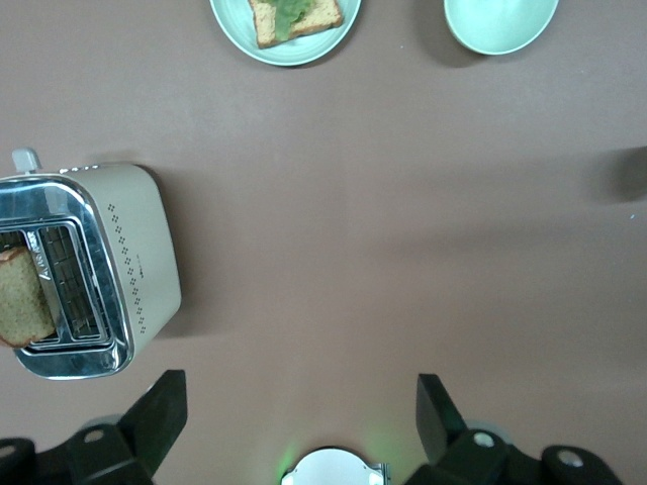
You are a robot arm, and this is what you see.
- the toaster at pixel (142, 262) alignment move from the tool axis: 0.229 metres left / 0.012 metres up.
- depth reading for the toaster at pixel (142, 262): 0.505 metres.
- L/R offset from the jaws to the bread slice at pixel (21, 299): 0.333 metres left.
